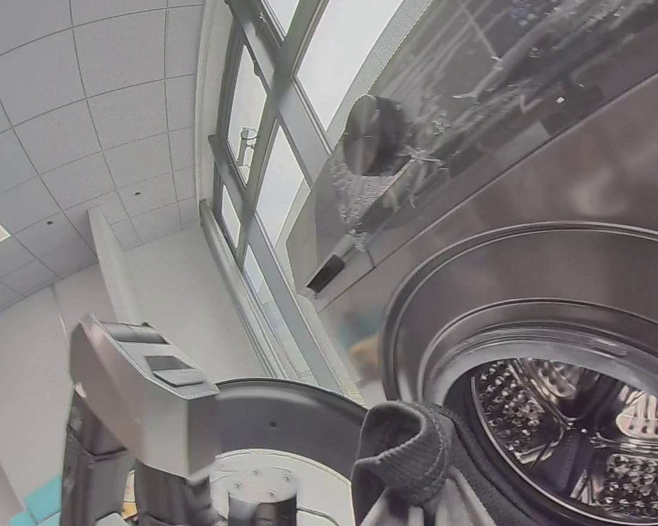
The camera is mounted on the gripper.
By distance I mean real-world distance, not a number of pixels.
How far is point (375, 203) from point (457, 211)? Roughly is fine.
They're about 7 cm apart.
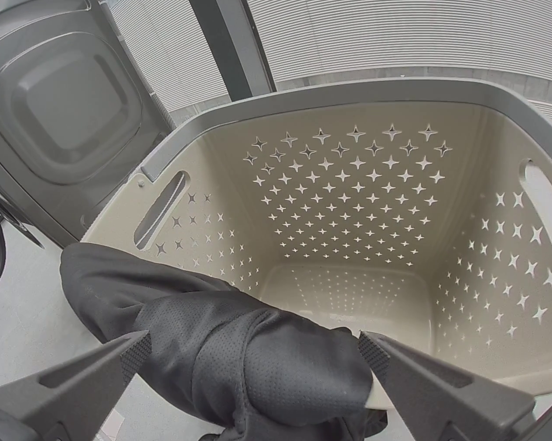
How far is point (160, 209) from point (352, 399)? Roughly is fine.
They're about 24 cm apart.
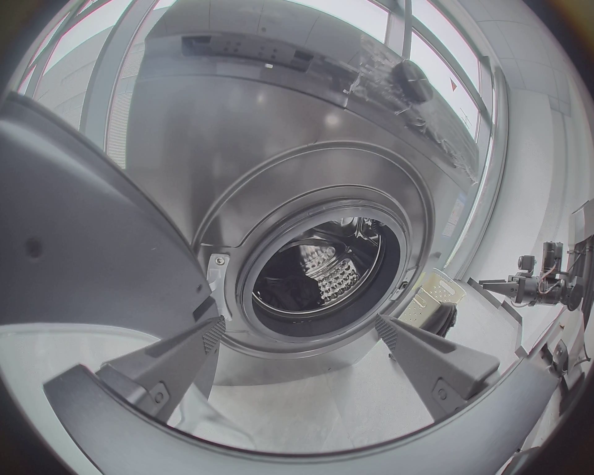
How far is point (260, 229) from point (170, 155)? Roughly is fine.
They're about 12 cm apart.
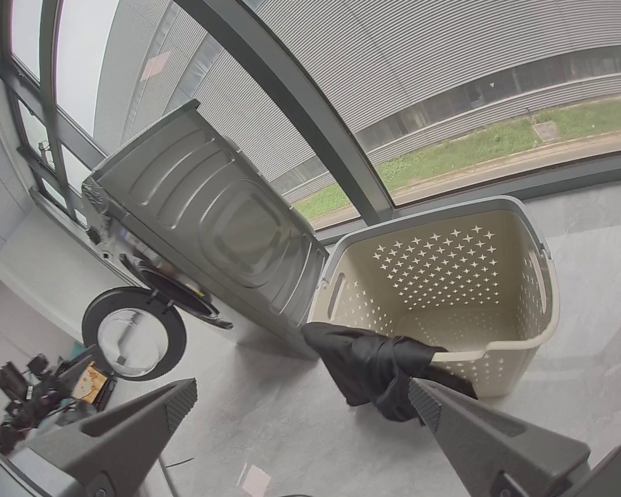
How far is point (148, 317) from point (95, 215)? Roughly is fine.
They're about 56 cm apart.
